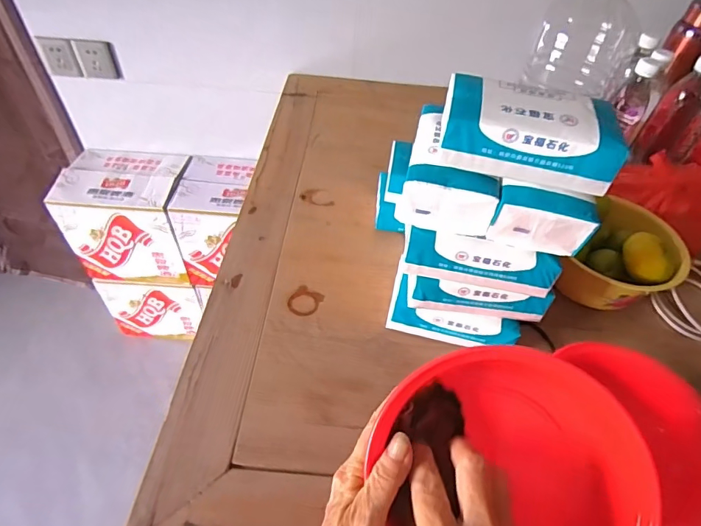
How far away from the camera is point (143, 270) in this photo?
128.2 cm

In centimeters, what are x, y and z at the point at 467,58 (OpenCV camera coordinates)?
(38.6, -67.6, 146.2)

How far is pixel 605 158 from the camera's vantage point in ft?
1.26

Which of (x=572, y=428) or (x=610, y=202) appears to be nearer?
(x=572, y=428)

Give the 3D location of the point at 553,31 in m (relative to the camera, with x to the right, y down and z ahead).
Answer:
(0.331, -0.378, 0.722)

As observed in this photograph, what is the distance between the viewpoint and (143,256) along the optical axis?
122.9 cm

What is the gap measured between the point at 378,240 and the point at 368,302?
12.8 centimetres

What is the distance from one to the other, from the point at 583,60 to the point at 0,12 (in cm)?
125.9

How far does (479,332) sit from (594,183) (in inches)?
8.41

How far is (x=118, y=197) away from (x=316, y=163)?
62.0cm

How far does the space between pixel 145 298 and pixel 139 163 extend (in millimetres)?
411

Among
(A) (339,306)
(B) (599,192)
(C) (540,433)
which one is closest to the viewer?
(C) (540,433)

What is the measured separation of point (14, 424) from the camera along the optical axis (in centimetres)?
141.8

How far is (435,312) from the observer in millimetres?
537

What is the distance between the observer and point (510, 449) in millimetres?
328

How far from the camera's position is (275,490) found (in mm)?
447

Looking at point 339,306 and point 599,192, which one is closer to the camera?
point 599,192

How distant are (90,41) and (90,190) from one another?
354 millimetres

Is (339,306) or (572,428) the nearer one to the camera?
(572,428)

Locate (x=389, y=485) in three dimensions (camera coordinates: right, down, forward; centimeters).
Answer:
(2.4, 13.9, 27.6)

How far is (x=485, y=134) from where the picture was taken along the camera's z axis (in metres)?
0.39

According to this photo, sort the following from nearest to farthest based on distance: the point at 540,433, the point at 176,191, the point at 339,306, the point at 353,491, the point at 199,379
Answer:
1. the point at 353,491
2. the point at 540,433
3. the point at 199,379
4. the point at 339,306
5. the point at 176,191

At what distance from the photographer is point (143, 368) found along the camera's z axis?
1548 millimetres
